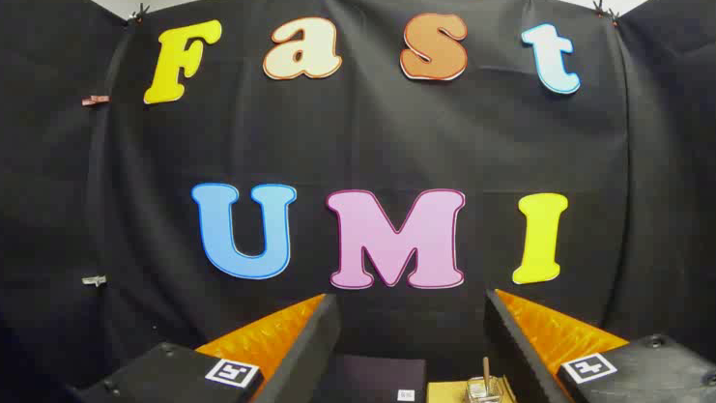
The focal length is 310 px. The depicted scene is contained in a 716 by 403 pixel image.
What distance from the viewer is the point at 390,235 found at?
757 mm

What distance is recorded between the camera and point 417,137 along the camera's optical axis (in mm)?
735

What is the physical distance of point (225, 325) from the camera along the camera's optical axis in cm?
82.5

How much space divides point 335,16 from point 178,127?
0.59 m

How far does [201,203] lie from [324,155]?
0.40m

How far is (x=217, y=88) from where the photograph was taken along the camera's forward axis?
2.540 ft

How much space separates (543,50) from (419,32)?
0.38 m

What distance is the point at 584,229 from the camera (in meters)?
0.71

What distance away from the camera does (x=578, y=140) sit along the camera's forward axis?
0.69m

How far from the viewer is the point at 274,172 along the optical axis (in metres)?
0.78

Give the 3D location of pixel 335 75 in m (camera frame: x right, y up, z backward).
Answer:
(-0.068, 0.367, -0.745)

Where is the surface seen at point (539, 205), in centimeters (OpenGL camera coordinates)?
(46.9, -2.6, -71.7)

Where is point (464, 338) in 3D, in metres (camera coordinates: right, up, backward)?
(0.271, -0.458, -0.762)

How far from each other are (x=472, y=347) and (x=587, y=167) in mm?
678

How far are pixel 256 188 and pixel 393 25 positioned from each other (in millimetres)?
624

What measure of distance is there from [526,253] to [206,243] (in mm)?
876

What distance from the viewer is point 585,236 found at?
0.71m

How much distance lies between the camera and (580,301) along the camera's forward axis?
72.7 cm
